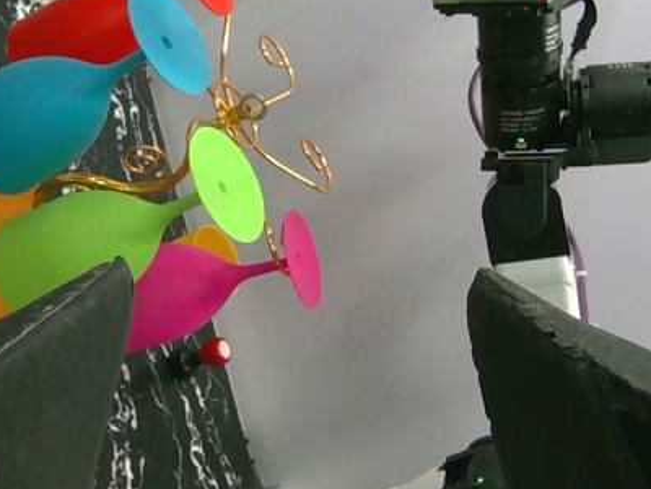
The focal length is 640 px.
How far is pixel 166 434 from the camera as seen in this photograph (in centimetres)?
77.5

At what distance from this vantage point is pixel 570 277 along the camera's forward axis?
469mm

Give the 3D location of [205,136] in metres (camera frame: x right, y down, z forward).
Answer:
(-0.072, -0.065, 0.378)

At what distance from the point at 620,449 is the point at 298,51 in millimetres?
965

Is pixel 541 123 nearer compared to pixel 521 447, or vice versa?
pixel 521 447

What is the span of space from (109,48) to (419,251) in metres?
0.525

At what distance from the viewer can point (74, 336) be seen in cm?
11.2

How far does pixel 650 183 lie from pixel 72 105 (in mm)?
660

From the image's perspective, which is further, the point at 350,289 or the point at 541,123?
the point at 350,289

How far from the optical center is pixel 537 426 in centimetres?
10.6

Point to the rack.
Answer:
(259, 119)

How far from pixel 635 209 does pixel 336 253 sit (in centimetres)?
39.4

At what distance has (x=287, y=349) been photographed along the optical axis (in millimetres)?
950

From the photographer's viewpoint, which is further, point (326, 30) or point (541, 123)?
point (326, 30)

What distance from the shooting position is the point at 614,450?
0.264ft

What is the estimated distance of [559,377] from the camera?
0.318 feet

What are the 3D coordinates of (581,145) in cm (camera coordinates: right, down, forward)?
(18.2, -7.0, 45.3)

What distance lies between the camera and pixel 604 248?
78.2 centimetres
